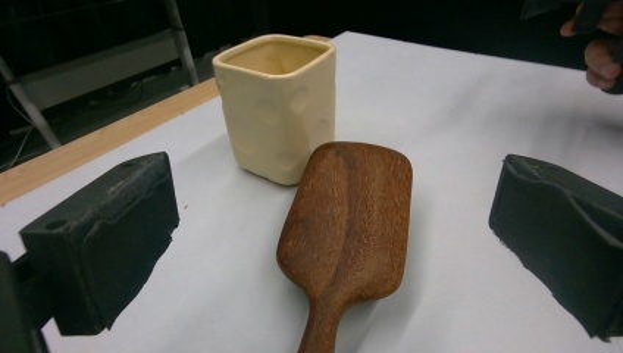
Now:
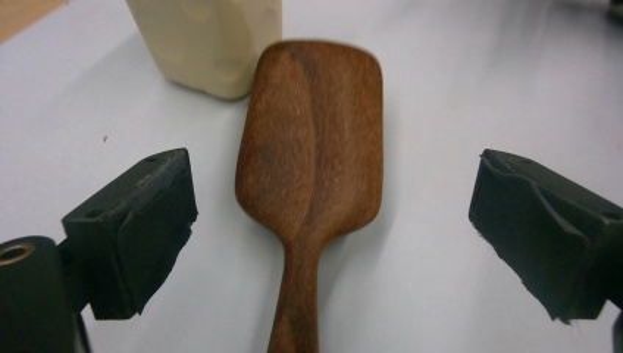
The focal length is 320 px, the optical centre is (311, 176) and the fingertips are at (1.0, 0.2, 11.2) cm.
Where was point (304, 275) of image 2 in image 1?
[323, 330]
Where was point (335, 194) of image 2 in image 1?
[359, 263]
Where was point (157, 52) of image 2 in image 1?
[237, 146]
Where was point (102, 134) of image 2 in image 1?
[184, 203]
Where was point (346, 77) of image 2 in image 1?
[379, 170]
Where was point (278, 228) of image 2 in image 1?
[306, 286]
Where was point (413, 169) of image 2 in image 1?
[442, 257]
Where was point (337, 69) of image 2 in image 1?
[372, 164]
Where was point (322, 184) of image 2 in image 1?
[348, 253]
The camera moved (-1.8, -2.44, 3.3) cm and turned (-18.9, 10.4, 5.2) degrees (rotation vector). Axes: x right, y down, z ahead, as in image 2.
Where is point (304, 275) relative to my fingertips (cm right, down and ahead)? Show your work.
In image 1: (323, 330)
Lens distortion: small
Corrected for the turn = (323, 330) rotated by (18.9, -10.4, -5.2) degrees = (274, 216)
Parallax in y = 216 - 275 = -59 px
Pixels from centre = 216 - 176 = 40 px
Depth = (focal length * move down - pixels from centre * move ahead) / parallax = (320 * (-2.44) - 40 * 3.3) / (-59) = (-780.8 - 132) / (-59) = -912.8 / (-59) = 15.5 cm
Right of the camera = (x - centre x) * depth / focal length = (304 - 311) * 15.5 / 320 = -0.3 cm
Down from the camera = (y - centre y) * depth / focal length = (275 - 176) * 15.5 / 320 = 4.8 cm
Offset = (right, down, depth) - fingertips = (-0.3, 4.8, 15.5) - (1.0, 0.2, 11.2) = (-1.3, 4.6, 4.3) cm
Between the fingers? no
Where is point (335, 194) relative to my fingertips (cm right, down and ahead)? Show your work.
In image 1: (359, 263)
Lens distortion: small
Corrected for the turn = (359, 263) rotated by (18.9, -10.4, -5.2) degrees = (302, 153)
Parallax in y = 153 - 194 = -41 px
Pixels from centre = 153 - 176 = -23 px
Depth = (focal length * move down - pixels from centre * move ahead) / parallax = (320 * (-2.44) - (-23) * 3.3) / (-41) = (-780.8 - (-75.9)) / (-41) = -704.9 / (-41) = 17.2 cm
Right of the camera = (x - centre x) * depth / focal length = (335 - 311) * 17.2 / 320 = 1.3 cm
Down from the camera = (y - centre y) * depth / focal length = (194 - 176) * 17.2 / 320 = 1.0 cm
Offset = (right, down, depth) - fingertips = (1.3, 1.0, 17.2) - (1.0, 0.2, 11.2) = (0.3, 0.8, 6.0) cm
Between the fingers? no
